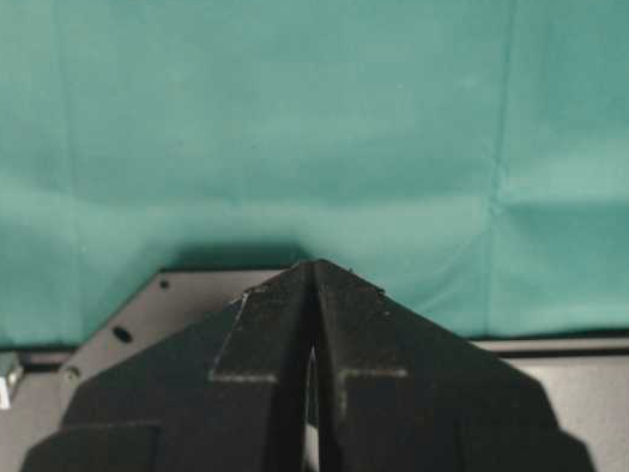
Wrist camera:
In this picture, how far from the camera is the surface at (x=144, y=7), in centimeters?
36.1 cm
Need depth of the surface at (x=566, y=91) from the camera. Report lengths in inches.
15.4 in
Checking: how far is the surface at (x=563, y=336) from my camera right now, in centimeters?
44.7 cm
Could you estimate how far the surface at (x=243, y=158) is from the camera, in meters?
0.392 m
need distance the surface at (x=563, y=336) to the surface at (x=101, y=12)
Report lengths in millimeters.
303 mm
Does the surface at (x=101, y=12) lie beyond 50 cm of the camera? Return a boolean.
False
